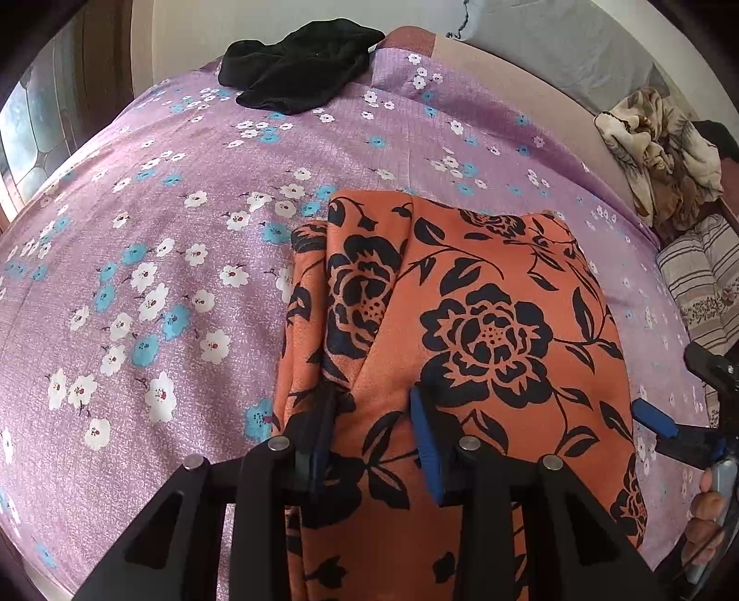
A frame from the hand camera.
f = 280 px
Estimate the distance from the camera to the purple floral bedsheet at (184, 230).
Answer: Its depth is about 18 cm.
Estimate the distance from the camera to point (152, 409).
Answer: Its depth is about 11 cm.
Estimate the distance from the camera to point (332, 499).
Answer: Its depth is about 9 cm.
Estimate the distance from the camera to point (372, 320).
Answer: Its depth is about 13 cm.
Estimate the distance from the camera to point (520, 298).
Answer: Its depth is about 15 cm.
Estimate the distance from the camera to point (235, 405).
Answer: Its depth is about 13 cm.
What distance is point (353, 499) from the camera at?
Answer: The depth is 9 cm.
